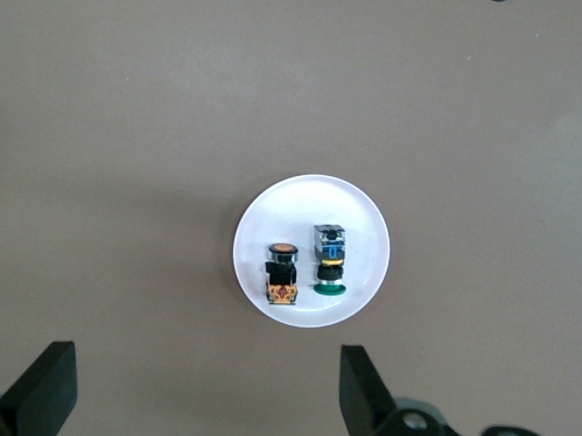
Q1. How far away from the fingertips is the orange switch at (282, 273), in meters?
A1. 0.361

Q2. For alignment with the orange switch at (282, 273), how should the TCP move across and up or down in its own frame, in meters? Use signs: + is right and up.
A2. 0.061, -0.074

